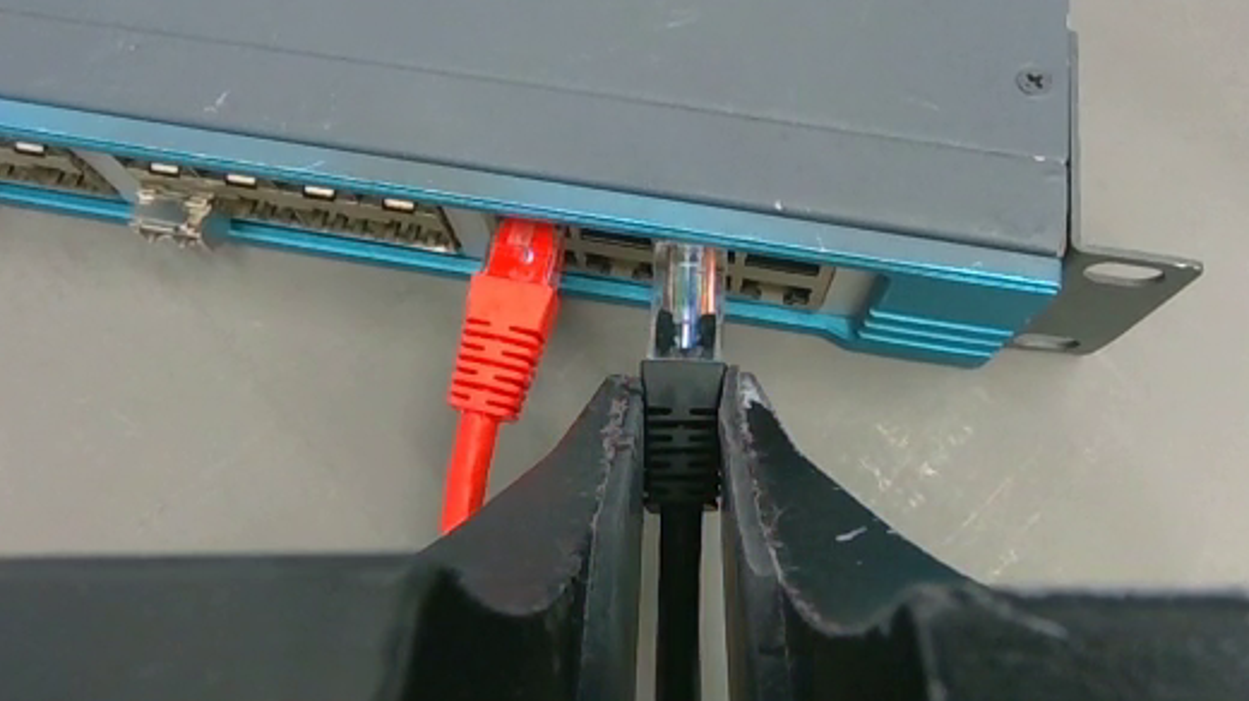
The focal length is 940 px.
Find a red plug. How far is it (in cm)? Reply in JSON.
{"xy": [510, 301], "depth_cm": 14.1}
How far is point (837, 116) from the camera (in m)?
0.15
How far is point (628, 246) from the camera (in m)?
0.15
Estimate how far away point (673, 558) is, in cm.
12.9
